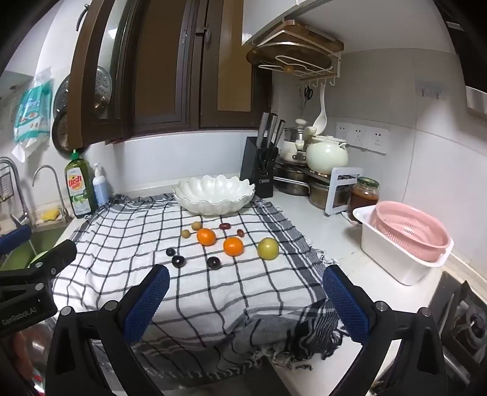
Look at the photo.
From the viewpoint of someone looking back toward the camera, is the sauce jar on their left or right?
Left.
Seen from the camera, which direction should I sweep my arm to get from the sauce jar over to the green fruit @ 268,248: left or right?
Left.
